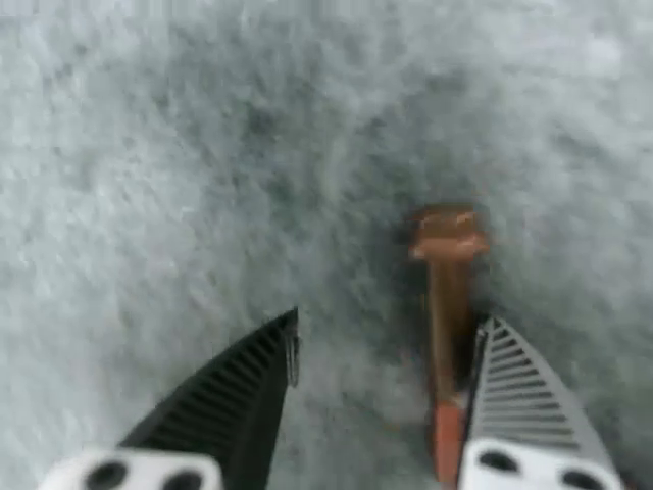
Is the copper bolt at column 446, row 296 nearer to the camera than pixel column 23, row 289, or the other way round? copper bolt at column 446, row 296
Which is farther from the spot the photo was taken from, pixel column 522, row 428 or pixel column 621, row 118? pixel column 621, row 118
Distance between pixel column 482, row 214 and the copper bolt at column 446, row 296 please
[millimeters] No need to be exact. 23
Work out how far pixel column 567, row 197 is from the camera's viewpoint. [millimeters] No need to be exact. 113
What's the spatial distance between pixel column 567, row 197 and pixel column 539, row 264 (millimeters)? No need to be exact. 18
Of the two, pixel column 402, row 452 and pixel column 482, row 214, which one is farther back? pixel column 402, row 452
